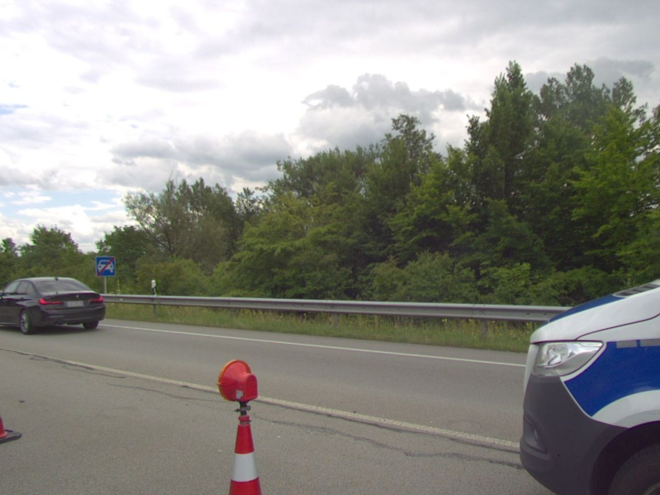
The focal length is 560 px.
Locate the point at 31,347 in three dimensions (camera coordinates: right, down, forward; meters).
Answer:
(-6.38, 2.09, 12.25)

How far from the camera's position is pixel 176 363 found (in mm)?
9512

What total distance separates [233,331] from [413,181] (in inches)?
389

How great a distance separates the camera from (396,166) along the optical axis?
71.2 feet

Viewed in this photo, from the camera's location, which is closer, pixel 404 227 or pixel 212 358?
pixel 212 358

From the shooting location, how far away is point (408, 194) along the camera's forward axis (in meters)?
23.7

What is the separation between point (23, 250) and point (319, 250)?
5363 cm

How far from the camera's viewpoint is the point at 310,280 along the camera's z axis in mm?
19542

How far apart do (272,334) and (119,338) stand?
363 cm

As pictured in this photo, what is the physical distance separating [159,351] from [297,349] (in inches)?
109

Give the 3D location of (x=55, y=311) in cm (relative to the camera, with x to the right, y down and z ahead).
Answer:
(-658, 150, 1372)

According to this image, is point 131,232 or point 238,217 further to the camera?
point 238,217

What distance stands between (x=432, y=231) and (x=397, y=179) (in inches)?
155

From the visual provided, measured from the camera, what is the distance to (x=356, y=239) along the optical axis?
857 inches

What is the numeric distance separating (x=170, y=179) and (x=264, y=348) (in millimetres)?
46176

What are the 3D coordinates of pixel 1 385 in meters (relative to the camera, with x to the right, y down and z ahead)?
(-4.54, 1.86, 7.92)

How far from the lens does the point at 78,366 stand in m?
9.44

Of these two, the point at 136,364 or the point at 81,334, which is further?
the point at 81,334

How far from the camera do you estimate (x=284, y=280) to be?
20.2 metres

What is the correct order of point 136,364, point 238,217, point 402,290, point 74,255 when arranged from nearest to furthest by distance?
1. point 136,364
2. point 402,290
3. point 74,255
4. point 238,217

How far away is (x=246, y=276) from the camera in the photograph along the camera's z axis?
943 inches

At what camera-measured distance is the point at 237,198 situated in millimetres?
79677

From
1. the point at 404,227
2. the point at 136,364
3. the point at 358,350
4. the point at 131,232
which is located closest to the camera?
the point at 136,364
